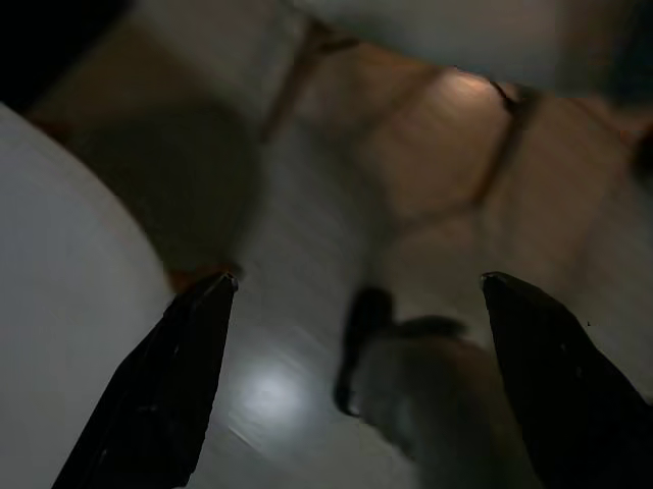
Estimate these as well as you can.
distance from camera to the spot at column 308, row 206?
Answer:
59.3 centimetres
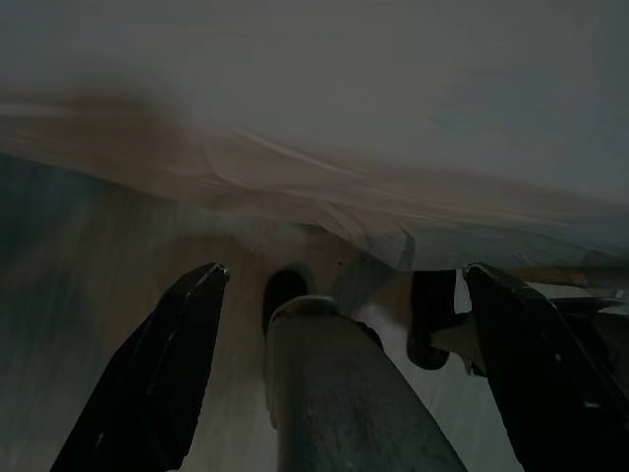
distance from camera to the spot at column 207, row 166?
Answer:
20.7 centimetres
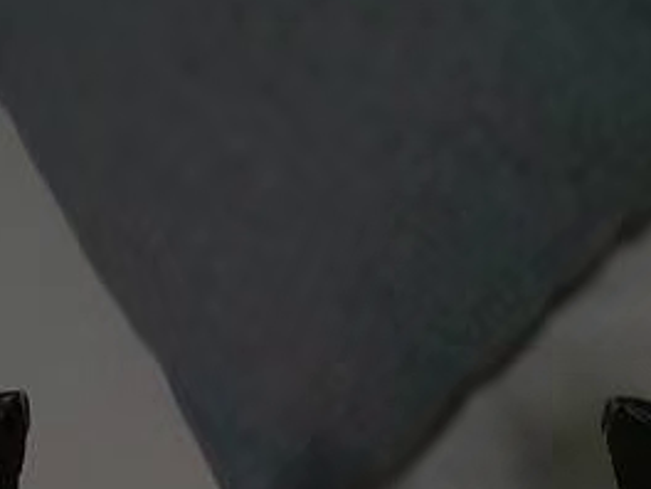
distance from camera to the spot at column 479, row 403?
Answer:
32.7 centimetres
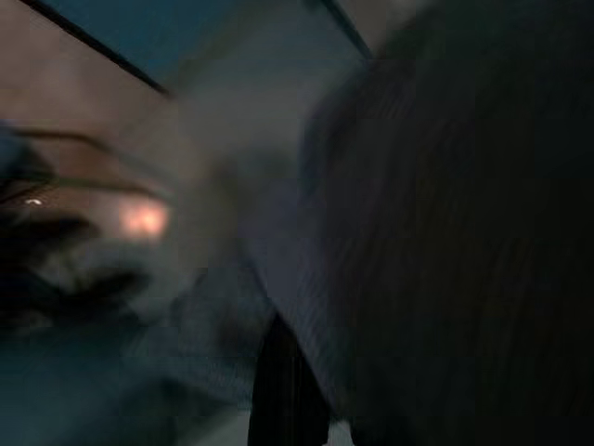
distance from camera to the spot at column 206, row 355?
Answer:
9.8 centimetres
